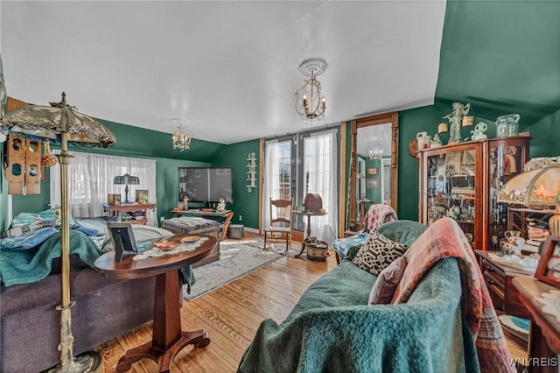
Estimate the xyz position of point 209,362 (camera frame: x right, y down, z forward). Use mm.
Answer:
(-497, 1238, 1550)

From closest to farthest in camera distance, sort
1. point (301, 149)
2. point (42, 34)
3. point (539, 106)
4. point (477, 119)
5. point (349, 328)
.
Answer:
point (349, 328) < point (42, 34) < point (539, 106) < point (477, 119) < point (301, 149)

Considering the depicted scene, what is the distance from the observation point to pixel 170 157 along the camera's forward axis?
225 inches

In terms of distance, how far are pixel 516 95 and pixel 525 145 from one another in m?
0.54

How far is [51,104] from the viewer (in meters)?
1.39

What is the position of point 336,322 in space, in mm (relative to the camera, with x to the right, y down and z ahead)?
(158, 381, 615)

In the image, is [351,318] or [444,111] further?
[444,111]

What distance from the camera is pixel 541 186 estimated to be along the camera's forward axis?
1164 millimetres

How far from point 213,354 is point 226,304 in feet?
2.12

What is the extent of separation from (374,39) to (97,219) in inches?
171

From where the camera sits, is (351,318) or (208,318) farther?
(208,318)

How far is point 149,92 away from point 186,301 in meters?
2.48

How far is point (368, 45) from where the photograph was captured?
1760 mm

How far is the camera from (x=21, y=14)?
4.67 ft

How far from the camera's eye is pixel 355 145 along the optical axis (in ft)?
12.6

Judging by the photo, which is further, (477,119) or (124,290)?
(477,119)

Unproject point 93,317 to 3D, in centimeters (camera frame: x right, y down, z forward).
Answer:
(-137, 96, 161)

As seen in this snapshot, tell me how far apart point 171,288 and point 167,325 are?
25 cm

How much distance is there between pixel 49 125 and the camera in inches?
51.1

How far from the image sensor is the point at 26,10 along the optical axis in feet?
4.55

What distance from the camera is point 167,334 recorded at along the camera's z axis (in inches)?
60.2

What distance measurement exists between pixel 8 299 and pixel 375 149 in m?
4.14

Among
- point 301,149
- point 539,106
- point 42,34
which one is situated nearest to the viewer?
point 42,34
